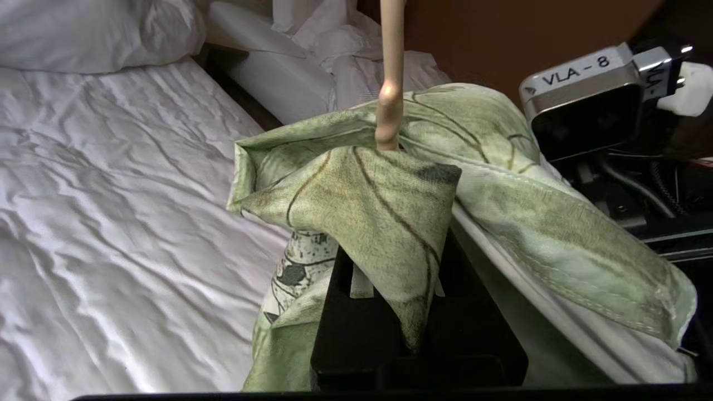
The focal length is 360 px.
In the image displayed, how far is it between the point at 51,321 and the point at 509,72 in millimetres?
2048

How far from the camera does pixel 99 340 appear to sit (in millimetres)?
384

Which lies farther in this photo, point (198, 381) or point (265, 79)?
point (265, 79)

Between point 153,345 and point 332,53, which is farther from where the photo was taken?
point 332,53

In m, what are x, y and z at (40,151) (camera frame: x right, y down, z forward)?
(-0.479, -0.082, 0.543)

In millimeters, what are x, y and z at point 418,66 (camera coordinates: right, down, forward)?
(336, -743, 1923)

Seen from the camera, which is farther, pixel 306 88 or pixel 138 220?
pixel 306 88

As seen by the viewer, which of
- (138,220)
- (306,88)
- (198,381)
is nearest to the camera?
(198,381)

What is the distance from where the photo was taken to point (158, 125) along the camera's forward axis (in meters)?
0.735

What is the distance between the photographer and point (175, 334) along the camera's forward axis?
0.426 meters

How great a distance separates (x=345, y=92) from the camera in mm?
1470

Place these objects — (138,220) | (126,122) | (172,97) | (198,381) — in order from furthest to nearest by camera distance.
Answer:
1. (172,97)
2. (126,122)
3. (138,220)
4. (198,381)

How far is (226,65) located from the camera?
1.791 meters

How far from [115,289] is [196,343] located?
0.119 metres

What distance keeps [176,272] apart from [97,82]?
52.1 cm

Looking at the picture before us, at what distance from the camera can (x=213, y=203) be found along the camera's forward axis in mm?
631

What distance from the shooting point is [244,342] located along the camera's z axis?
461mm

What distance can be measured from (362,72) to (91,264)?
52.42 inches

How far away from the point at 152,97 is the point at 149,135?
0.158 m

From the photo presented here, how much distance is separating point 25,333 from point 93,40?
0.627 m

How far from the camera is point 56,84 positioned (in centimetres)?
68.1

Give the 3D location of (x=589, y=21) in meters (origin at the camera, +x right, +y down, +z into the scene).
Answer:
(1.075, -0.844, 1.633)

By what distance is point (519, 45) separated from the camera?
1.807 m
